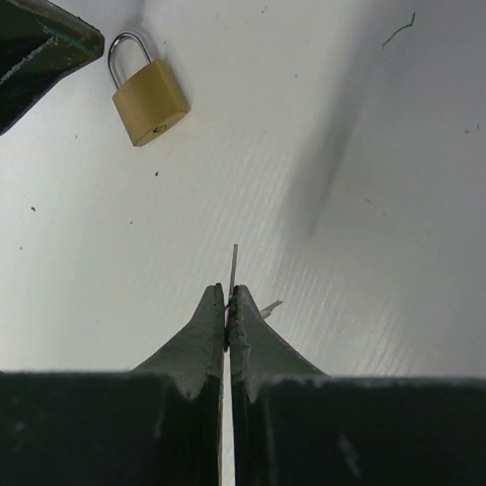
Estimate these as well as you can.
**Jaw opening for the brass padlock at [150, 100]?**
Approximately 3.5 cm.

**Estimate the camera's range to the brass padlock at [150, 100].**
It's roughly 22.5 cm from the lens.

